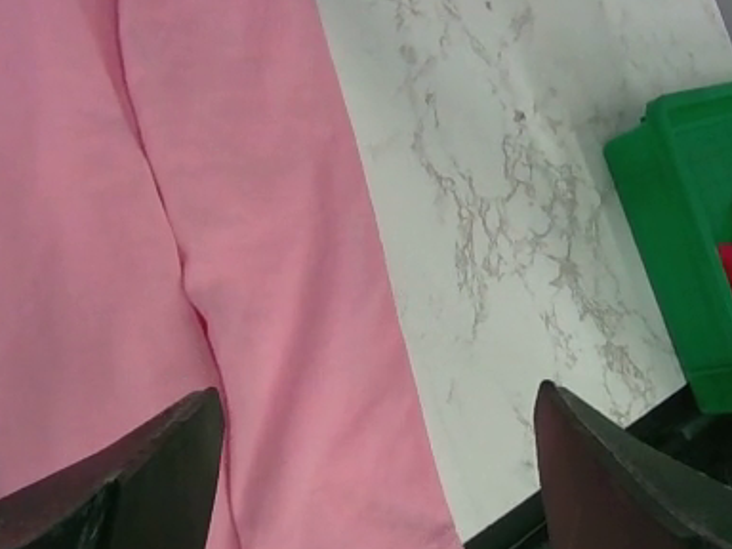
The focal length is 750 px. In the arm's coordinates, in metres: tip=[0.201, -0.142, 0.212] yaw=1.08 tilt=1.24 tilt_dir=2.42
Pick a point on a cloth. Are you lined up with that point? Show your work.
Cloth: pixel (124, 140)
Spot straight below the gripper: (105, 467)
Gap right in the picture ≈ -0.007 m, after correcting for the viewing angle (in raw pixels, the point is right of the landing spot)
Gap up in the picture ≈ 0.149 m
Picture right, in the arm's axes = (cos(yaw), sin(yaw)) = (cos(1.08), sin(1.08)) = (0.471, 0.882)
Picture up, in the arm's axes = (-sin(yaw), cos(yaw)) = (-0.882, 0.471)
Move = gap right × picture right + gap up × picture up = -0.007 × (0.471, 0.882) + 0.149 × (-0.882, 0.471) = (-0.135, 0.064) m
New position = tip + move = (0.201, -0.142) + (-0.135, 0.064) = (0.066, -0.078) m
Length of the move = √((-0.135)² + 0.064²) = 0.149 m
Lined up (within 0.02 m)? 0.149 ≥ 0.02, so no
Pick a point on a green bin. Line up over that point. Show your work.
Green bin: pixel (679, 168)
Spot straight below the gripper: (105, 467)
Gap right in the picture ≈ 0.349 m
Gap up in the picture ≈ 0.212 m
Picture right, in the arm's axes = (cos(yaw), sin(yaw)) = (cos(1.08), sin(1.08)) = (0.471, 0.882)
Picture up, in the arm's axes = (-sin(yaw), cos(yaw)) = (-0.882, 0.471)
Move = gap right × picture right + gap up × picture up = 0.349 × (0.471, 0.882) + 0.212 × (-0.882, 0.471) = (-0.023, 0.408) m
New position = tip + move = (0.201, -0.142) + (-0.023, 0.408) = (0.178, 0.266) m
Length of the move = √((-0.023)² + 0.408²) = 0.409 m
Already lined up (within 0.02 m)? 0.409 ≥ 0.02, so no
